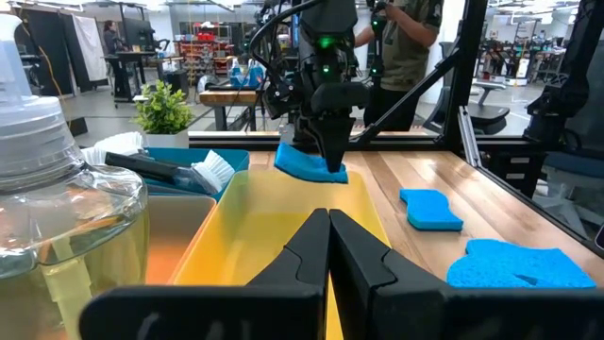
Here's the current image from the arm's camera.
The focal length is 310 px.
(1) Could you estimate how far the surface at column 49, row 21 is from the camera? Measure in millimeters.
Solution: 3479
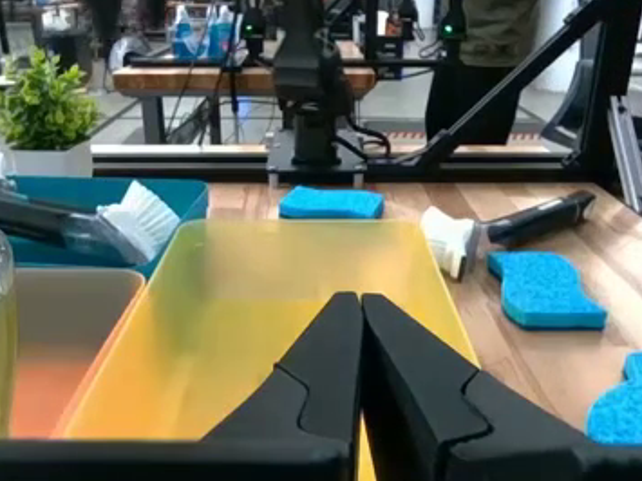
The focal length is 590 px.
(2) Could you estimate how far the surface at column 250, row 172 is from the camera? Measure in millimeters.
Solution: 815
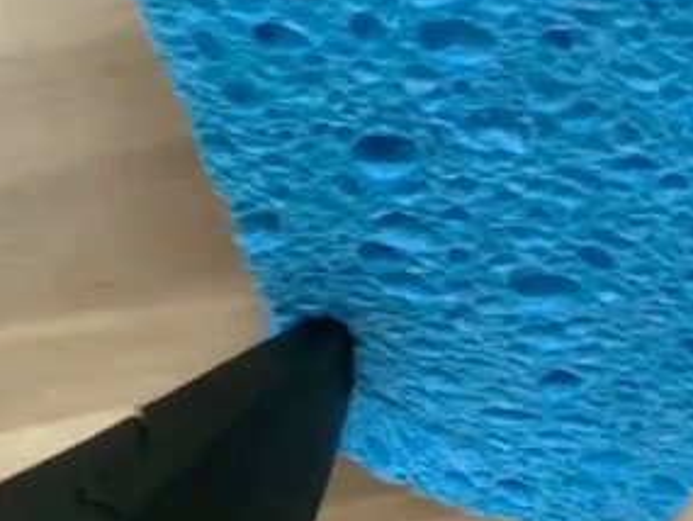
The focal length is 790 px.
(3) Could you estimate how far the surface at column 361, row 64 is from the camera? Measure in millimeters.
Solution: 80
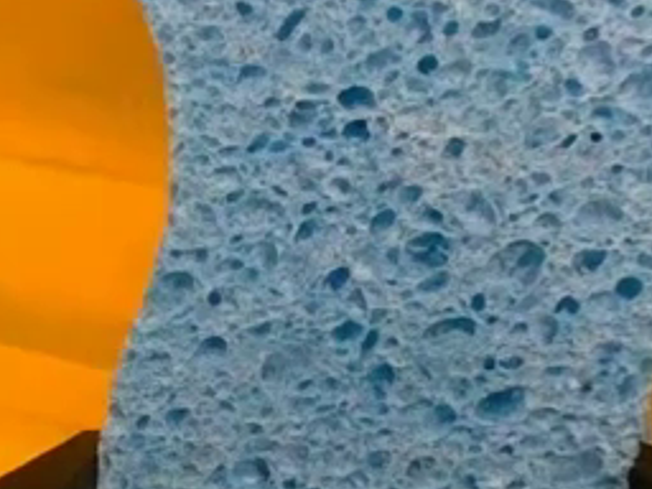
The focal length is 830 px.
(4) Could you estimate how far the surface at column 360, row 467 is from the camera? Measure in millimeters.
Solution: 87
